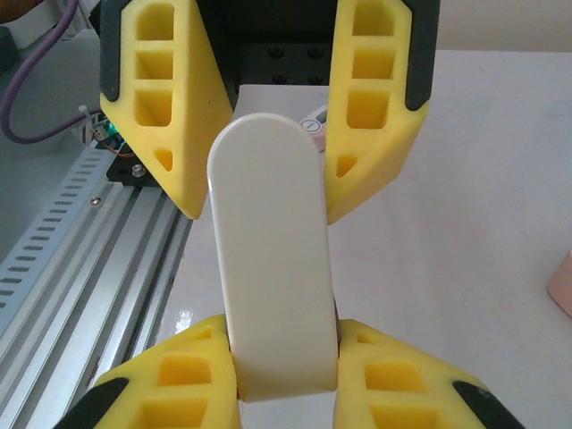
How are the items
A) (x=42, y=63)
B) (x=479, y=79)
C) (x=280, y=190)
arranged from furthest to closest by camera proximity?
(x=42, y=63) > (x=479, y=79) > (x=280, y=190)

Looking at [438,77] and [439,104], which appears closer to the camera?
[439,104]

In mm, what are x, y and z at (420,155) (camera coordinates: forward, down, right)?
(383, -65, 149)

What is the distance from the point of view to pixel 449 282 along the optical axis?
27.7 cm

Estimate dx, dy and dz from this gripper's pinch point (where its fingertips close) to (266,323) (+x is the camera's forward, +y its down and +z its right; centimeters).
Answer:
(-2.6, -1.2, -0.5)

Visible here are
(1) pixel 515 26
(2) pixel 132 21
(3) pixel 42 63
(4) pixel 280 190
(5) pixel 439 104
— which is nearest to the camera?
(4) pixel 280 190

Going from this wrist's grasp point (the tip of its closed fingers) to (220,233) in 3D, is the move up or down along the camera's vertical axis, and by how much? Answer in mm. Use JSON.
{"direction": "up", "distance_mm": 30}

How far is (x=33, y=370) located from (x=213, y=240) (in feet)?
0.503

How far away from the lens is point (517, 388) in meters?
0.224

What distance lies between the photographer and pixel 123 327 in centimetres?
25.3

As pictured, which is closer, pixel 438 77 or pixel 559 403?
pixel 559 403

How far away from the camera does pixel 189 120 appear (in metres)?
0.098

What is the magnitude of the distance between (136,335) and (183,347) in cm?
20.6

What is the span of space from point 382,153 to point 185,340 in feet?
0.214

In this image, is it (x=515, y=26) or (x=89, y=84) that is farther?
(x=515, y=26)

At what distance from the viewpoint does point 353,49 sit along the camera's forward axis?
0.296ft

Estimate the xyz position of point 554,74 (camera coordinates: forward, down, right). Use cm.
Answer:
(50.3, -20.2, 39.1)

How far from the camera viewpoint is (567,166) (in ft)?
1.206

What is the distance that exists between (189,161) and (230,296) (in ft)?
0.154

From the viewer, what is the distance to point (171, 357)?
69 mm

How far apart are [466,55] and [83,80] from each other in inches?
22.94

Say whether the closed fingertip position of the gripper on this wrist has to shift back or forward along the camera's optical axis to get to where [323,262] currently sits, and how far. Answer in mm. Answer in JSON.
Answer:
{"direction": "back", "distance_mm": 26}

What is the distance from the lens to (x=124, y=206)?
338 mm

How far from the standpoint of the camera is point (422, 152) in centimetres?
38.7

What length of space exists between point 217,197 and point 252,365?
3.5 cm

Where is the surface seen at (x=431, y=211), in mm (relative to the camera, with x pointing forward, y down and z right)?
(328, -3, 138)

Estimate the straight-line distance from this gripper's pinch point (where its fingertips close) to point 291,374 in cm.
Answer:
2.4
